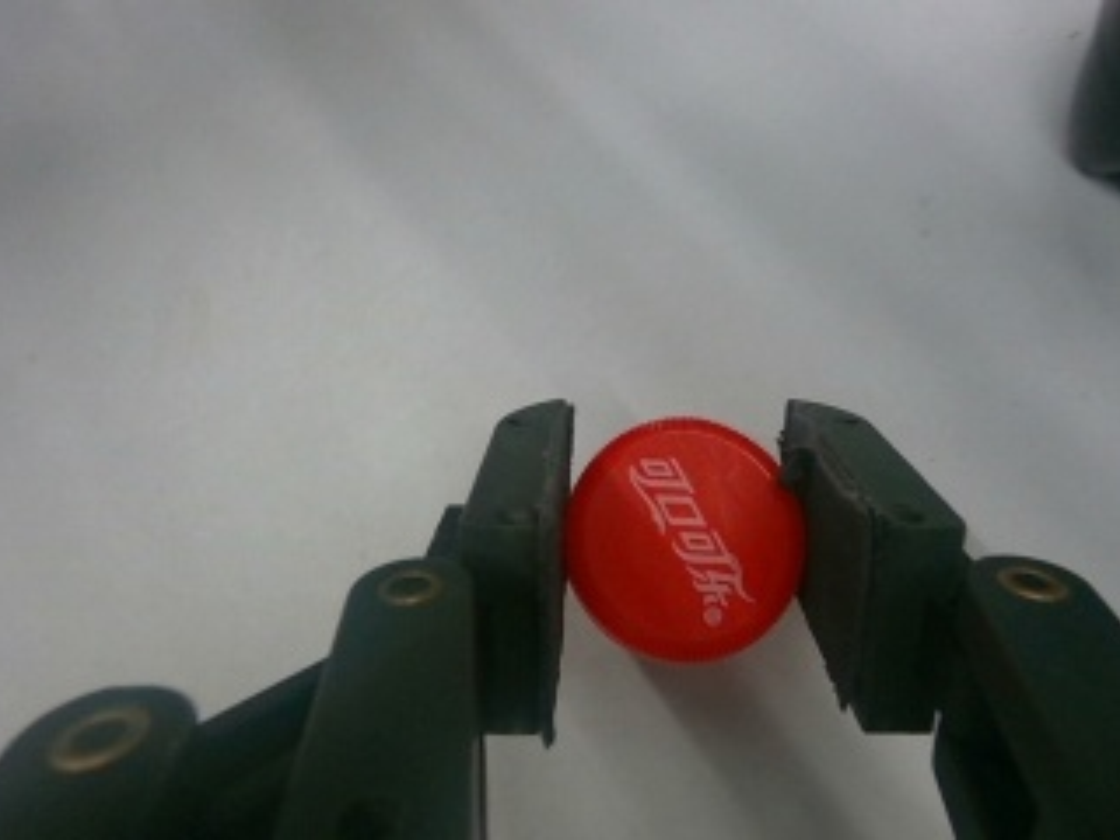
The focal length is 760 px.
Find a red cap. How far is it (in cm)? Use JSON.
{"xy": [684, 537], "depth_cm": 8.5}
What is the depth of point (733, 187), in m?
0.136
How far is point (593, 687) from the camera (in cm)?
11.2
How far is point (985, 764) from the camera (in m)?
0.066
